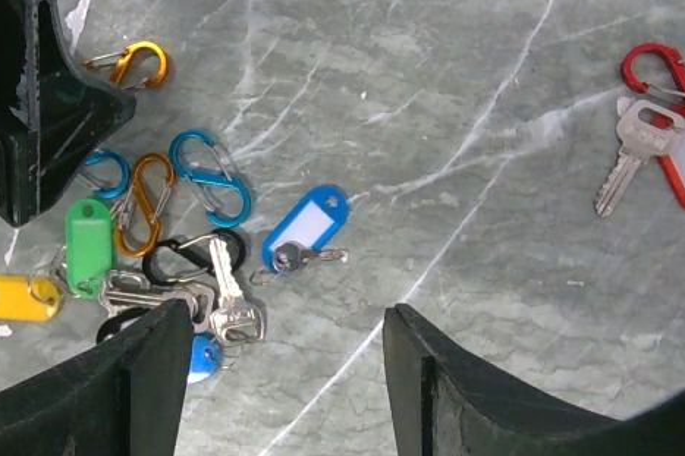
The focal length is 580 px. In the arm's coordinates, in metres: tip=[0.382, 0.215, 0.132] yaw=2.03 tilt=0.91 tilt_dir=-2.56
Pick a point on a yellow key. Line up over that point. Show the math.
Yellow key: pixel (19, 298)
Where the gripper would land: (342, 283)
Error right in the picture ≈ -0.161 m
Error up in the picture ≈ -0.011 m
Picture right, in the arm's axes = (cos(yaw), sin(yaw)) = (cos(2.03), sin(2.03)) = (-0.443, 0.896)
Picture up, in the arm's axes = (-sin(yaw), cos(yaw)) = (-0.896, -0.443)
Move = error right × picture right + error up × picture up = -0.161 × (-0.443, 0.896) + (-0.011) × (-0.896, -0.443) = (0.081, -0.139) m
Goal = tip + move = (0.382, 0.215) + (0.081, -0.139) = (0.463, 0.076) m
Distance to move = √(0.081² + (-0.139)²) = 0.161 m
Lined up before moving (within 0.02 m)? 0.161 ≥ 0.02, so no
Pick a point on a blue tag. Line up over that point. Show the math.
Blue tag: pixel (321, 210)
Where the gripper would land: (342, 283)
Error right in the picture ≈ -0.009 m
Error up in the picture ≈ 0.034 m
Picture right, in the arm's axes = (cos(yaw), sin(yaw)) = (cos(2.03), sin(2.03)) = (-0.443, 0.896)
Picture up, in the arm's axes = (-sin(yaw), cos(yaw)) = (-0.896, -0.443)
Move = error right × picture right + error up × picture up = -0.009 × (-0.443, 0.896) + 0.034 × (-0.896, -0.443) = (-0.026, -0.023) m
Goal = tip + move = (0.382, 0.215) + (-0.026, -0.023) = (0.356, 0.192) m
Distance to move = √((-0.026)² + (-0.023)²) = 0.035 m
Lined up before moving (within 0.02 m)? 0.035 ≥ 0.02, so no
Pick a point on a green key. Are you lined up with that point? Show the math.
Green key: pixel (90, 257)
Where the gripper would land: (342, 283)
Error right in the picture ≈ -0.122 m
Error up in the picture ≈ 0.010 m
Picture right, in the arm's axes = (cos(yaw), sin(yaw)) = (cos(2.03), sin(2.03)) = (-0.443, 0.896)
Picture up, in the arm's axes = (-sin(yaw), cos(yaw)) = (-0.896, -0.443)
Move = error right × picture right + error up × picture up = -0.122 × (-0.443, 0.896) + 0.010 × (-0.896, -0.443) = (0.045, -0.114) m
Goal = tip + move = (0.382, 0.215) + (0.045, -0.114) = (0.427, 0.101) m
Distance to move = √(0.045² + (-0.114)²) = 0.123 m
Lined up (within 0.02 m)? 0.123 ≥ 0.02, so no
